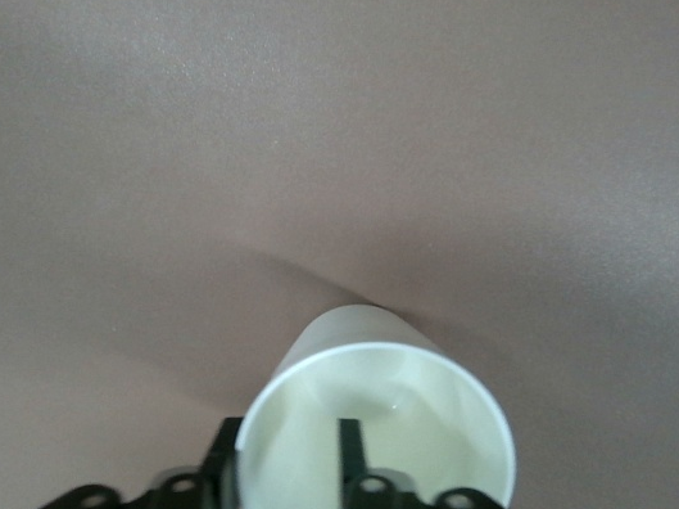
camera range to the cup at (419, 400) - 0.202m
pixel (311, 210) camera distance - 0.208m
3D distance between the cup at (419, 400) and pixel (311, 210) - 0.090m
Euclidean pixel (361, 178)–pixel (383, 241) - 0.027m
pixel (361, 178) z-depth - 0.205m
pixel (675, 414) z-depth - 0.214m
